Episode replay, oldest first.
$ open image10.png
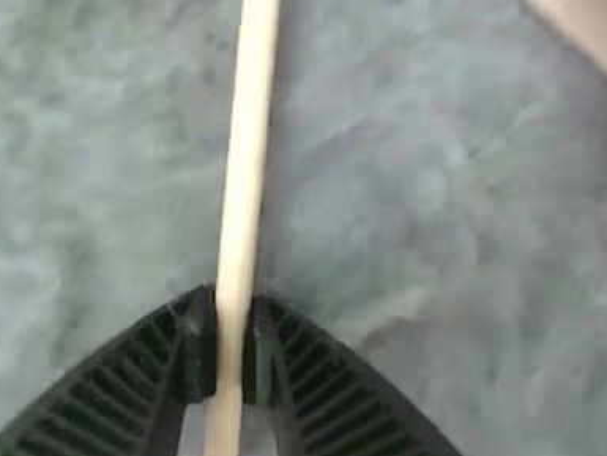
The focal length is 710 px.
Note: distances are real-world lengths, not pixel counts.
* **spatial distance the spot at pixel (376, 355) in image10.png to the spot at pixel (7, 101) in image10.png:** 79 millimeters
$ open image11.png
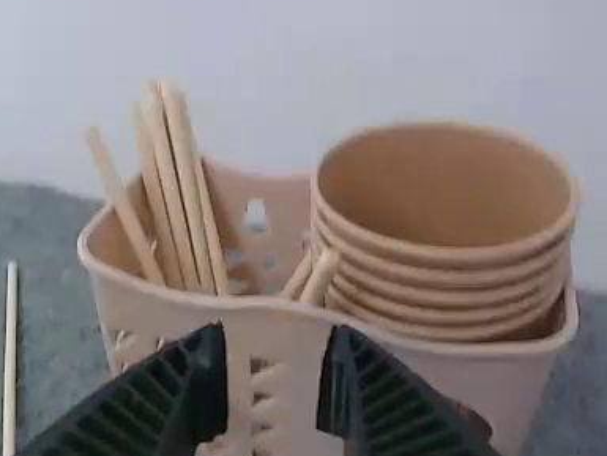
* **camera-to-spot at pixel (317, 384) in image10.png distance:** 109 millimeters
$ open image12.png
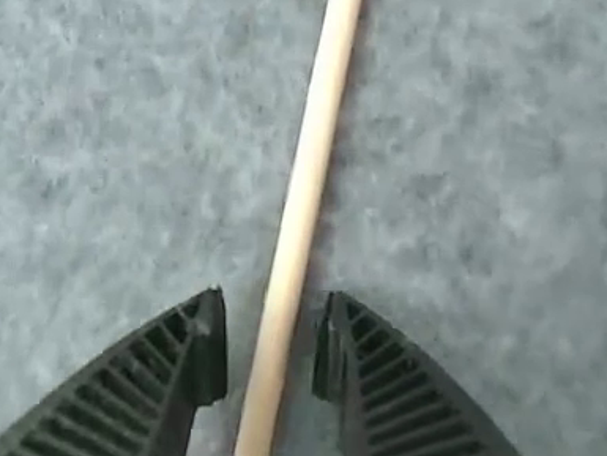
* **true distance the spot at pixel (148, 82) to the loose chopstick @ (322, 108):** 34 millimeters
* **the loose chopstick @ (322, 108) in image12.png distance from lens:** 128 millimeters
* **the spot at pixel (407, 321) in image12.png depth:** 125 millimeters
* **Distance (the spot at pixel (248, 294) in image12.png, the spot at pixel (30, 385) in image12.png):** 44 millimeters
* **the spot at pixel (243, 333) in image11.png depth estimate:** 211 millimeters
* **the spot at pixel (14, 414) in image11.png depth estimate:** 362 millimeters
